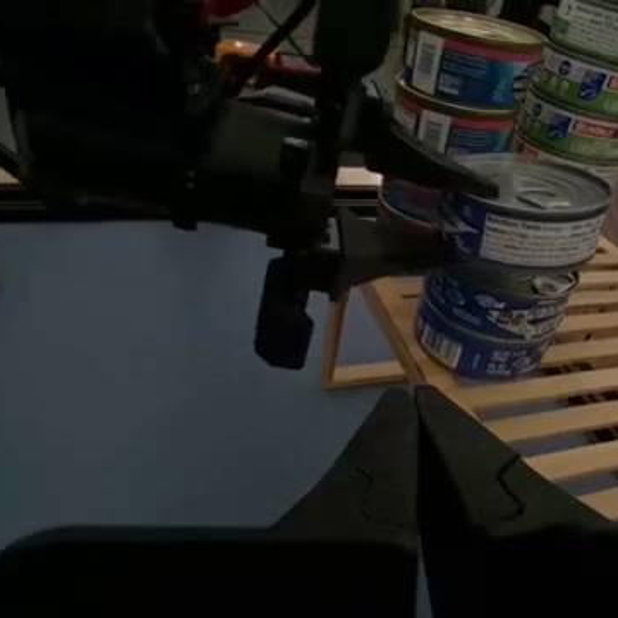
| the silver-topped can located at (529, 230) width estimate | 0.081 m |
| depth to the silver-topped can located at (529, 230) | 0.279 m |
